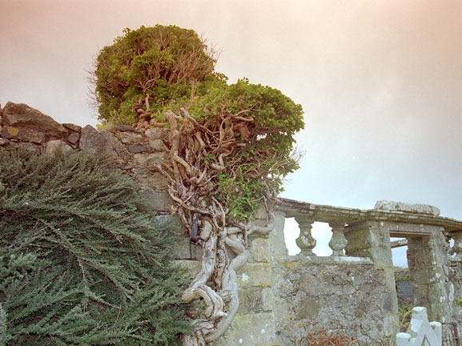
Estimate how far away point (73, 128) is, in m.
3.548
